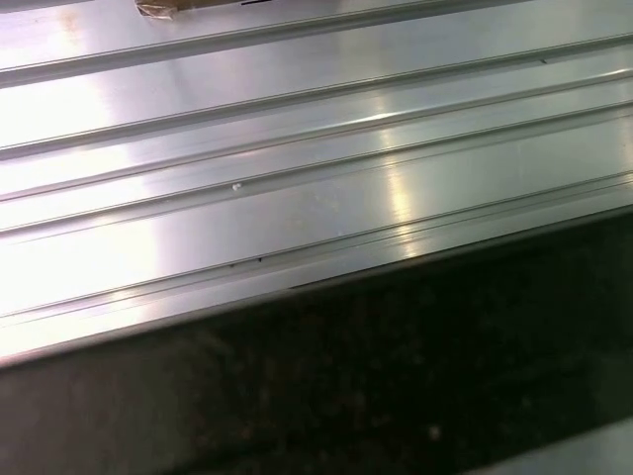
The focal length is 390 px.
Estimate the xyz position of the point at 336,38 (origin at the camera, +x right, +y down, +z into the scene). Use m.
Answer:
(0.011, -0.111, 0.211)

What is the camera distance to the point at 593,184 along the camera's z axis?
0.724 ft

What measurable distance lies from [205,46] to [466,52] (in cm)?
14.2

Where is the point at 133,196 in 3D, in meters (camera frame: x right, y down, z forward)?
(-0.092, -0.023, 0.197)

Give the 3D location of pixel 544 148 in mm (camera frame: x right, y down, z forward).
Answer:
(131, -54, 222)

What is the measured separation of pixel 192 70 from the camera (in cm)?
20.2

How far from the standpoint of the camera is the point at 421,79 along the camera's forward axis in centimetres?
21.4

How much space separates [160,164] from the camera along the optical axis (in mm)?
198

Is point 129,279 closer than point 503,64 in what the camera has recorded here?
Yes

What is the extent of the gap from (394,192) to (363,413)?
0.113m

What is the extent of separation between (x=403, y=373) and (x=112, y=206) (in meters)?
0.164

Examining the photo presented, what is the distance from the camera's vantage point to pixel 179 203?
7.92 inches

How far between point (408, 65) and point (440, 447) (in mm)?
194

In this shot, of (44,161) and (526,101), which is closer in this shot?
(44,161)

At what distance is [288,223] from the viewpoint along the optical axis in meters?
0.207

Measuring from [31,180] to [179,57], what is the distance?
96 mm

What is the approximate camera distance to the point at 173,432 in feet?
0.510

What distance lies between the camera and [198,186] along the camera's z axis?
0.658 ft

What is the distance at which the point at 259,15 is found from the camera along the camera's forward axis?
0.678ft

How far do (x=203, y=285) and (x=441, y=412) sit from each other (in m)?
0.131
